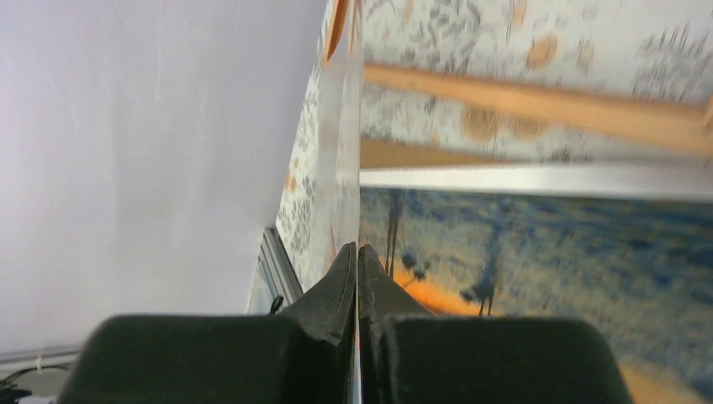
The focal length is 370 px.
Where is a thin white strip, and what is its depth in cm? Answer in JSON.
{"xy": [610, 181], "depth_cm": 18.0}
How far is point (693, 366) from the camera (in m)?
0.148
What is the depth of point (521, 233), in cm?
22.2
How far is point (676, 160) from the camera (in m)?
0.159
